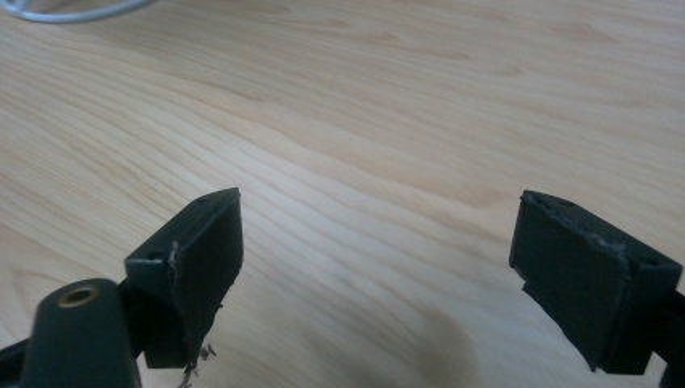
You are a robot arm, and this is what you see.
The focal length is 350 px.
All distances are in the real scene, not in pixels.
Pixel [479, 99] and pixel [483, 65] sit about 3.2 centimetres from each other.
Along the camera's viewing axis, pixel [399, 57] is 21.4 centimetres out.
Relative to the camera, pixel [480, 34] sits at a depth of 23.0 centimetres.
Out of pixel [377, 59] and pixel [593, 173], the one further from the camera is pixel [377, 59].
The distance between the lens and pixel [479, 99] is 19.3 centimetres.
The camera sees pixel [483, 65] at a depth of 21.1 centimetres.
